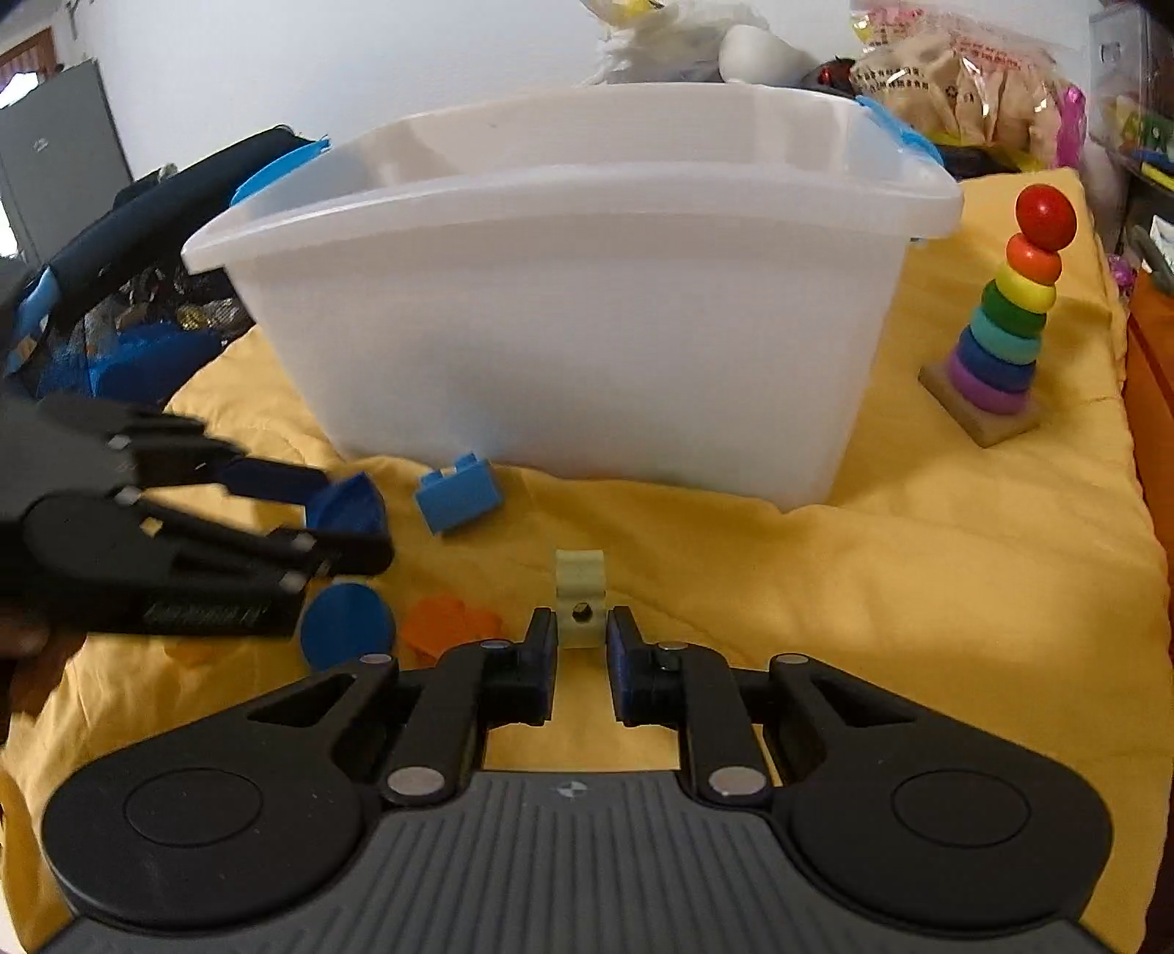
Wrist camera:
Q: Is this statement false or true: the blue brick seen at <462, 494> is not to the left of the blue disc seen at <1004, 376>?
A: false
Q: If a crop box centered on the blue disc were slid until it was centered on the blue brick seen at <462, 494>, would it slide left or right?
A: left
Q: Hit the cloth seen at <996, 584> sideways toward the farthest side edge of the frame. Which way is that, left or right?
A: left
